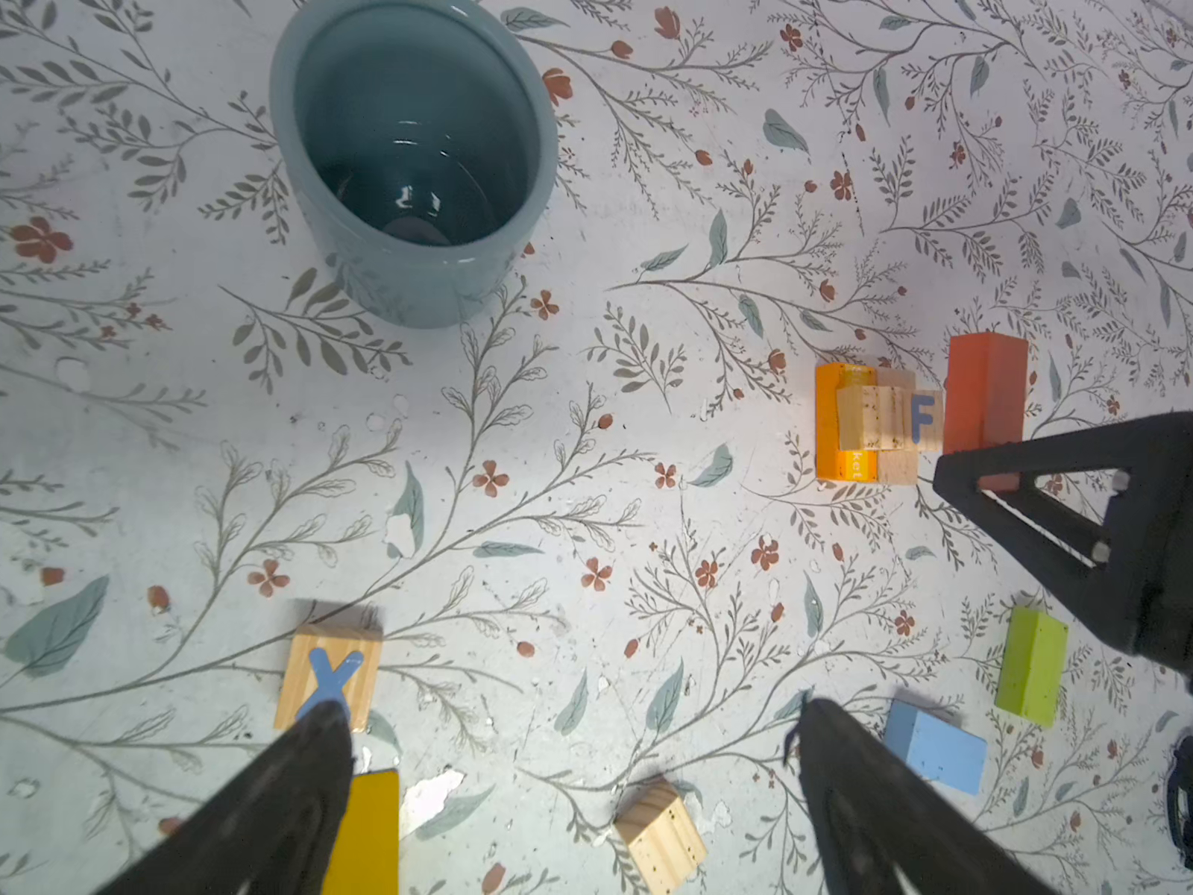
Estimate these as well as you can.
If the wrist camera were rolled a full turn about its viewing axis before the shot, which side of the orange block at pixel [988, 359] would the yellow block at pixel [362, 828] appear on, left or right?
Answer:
left
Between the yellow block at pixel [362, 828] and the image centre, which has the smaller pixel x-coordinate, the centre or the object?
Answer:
the object
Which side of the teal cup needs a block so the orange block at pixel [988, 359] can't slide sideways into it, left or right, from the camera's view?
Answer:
right
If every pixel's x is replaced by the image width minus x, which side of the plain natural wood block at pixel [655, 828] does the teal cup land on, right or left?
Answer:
right
